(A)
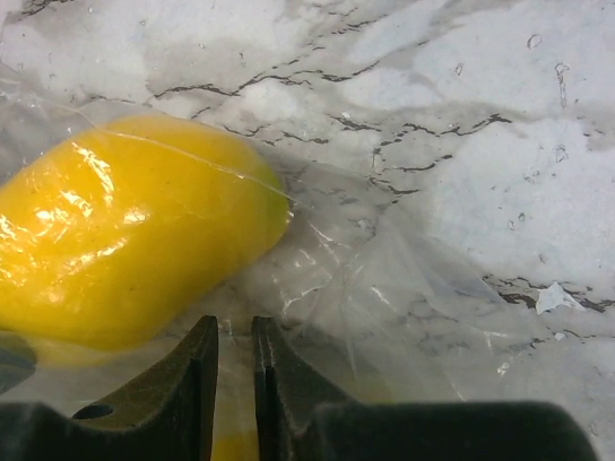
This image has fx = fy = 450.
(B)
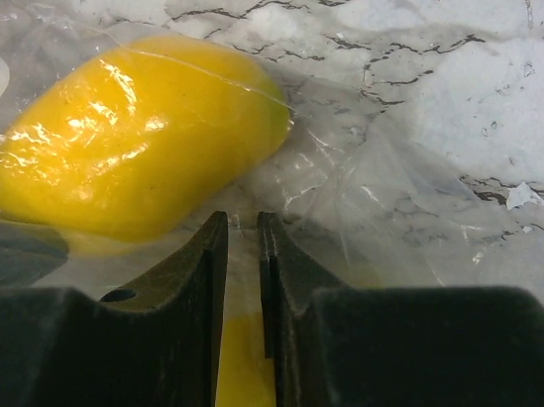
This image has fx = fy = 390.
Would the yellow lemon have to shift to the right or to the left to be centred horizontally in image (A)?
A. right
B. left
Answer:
A
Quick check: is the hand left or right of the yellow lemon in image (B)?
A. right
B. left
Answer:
A
